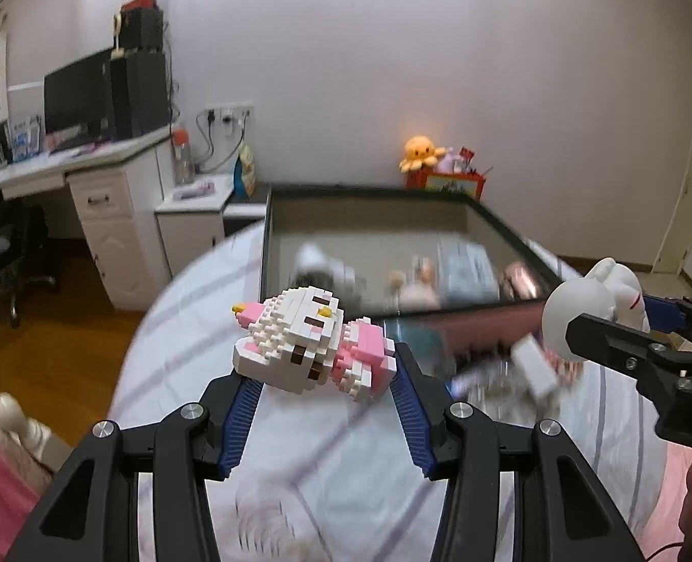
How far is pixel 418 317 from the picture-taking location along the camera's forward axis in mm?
216

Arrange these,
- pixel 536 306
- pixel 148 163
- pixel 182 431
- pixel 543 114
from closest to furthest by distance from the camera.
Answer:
pixel 182 431 < pixel 536 306 < pixel 148 163 < pixel 543 114

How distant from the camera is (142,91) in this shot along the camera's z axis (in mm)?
880

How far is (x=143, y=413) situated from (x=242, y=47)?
1.445 metres

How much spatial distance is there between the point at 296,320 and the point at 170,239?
1299mm

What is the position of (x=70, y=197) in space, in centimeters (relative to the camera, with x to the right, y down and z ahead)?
(-167.9, -49.9, 131.4)

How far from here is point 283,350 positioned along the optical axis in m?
0.087

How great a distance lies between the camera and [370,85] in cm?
119.6

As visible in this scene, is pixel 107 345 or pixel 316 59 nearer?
pixel 107 345

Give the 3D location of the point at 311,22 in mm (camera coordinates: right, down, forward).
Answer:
(-125, -1107, 1002)

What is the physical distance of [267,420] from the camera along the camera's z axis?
0.619ft

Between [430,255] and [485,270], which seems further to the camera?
[430,255]

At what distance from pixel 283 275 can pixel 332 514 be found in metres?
0.232

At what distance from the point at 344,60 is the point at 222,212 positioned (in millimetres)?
846

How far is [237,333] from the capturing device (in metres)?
0.249

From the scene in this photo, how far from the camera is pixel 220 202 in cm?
113.5

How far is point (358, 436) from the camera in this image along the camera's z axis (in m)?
0.186

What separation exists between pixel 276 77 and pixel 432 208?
1.150 m

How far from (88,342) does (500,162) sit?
7.117 feet

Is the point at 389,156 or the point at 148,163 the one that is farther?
the point at 389,156

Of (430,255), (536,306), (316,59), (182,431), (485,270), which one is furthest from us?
(316,59)

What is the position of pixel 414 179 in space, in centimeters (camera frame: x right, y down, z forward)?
(31.1, -45.2, 133.5)

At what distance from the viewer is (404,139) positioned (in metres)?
1.354
